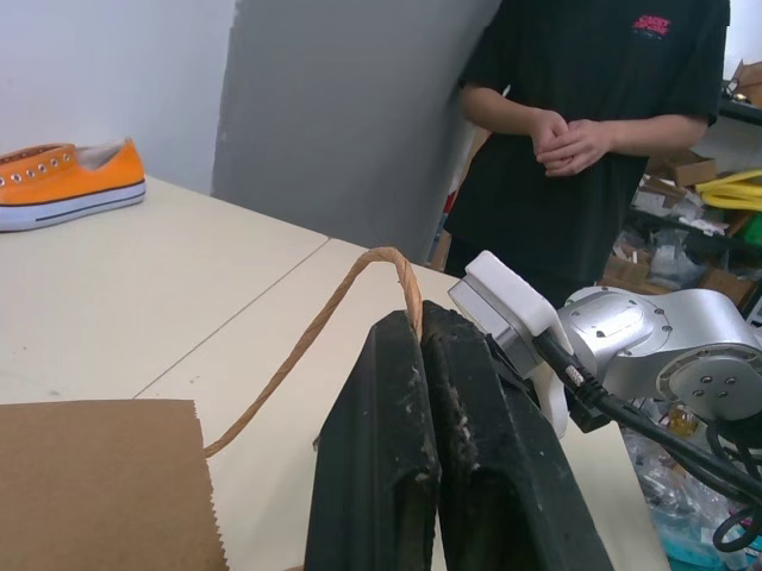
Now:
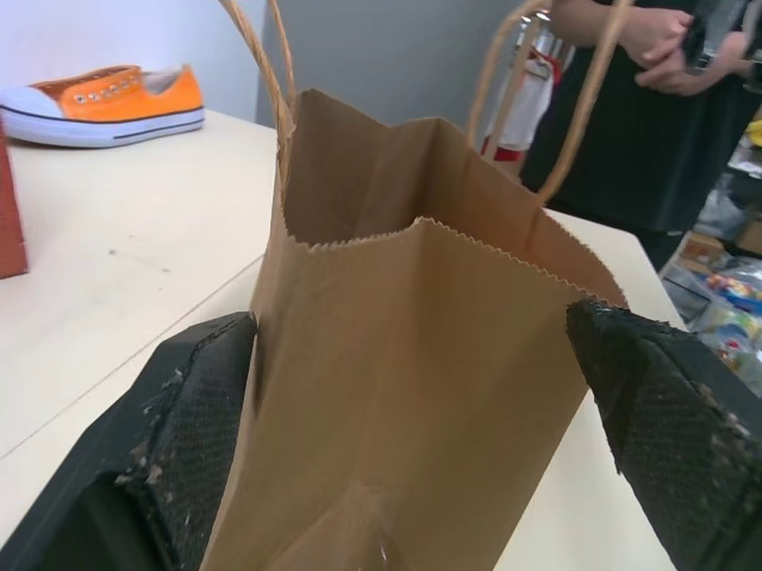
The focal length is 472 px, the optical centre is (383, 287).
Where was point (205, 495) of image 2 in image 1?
on the gripper
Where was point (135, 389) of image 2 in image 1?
on the gripper
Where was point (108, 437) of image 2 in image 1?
on the gripper
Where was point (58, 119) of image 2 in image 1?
out of view
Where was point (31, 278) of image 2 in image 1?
out of view
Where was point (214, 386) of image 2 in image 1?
on the gripper
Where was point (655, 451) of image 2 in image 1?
on the gripper
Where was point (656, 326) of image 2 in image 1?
on the gripper
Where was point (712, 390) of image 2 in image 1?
on the gripper
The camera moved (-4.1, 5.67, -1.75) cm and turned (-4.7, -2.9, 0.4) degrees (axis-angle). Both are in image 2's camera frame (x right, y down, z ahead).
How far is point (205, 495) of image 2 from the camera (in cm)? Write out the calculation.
Match in image 1: it moves with the camera, so can't triangulate
Depth by eye ≈ 6.8 cm
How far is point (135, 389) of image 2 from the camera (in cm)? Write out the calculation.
Match in image 1: it moves with the camera, so can't triangulate
Depth by eye ≈ 6.7 cm
